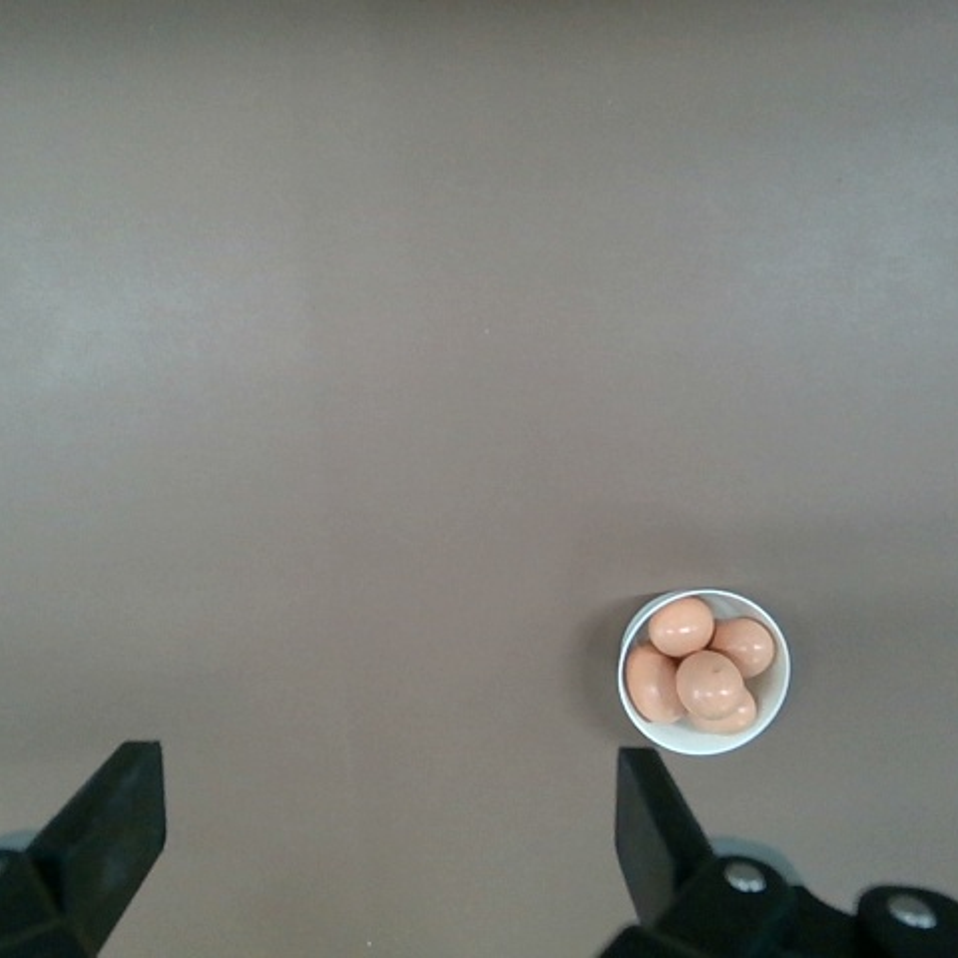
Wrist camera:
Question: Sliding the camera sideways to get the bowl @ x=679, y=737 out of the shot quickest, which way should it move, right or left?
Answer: Left

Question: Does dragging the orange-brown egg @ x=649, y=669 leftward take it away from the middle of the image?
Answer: No

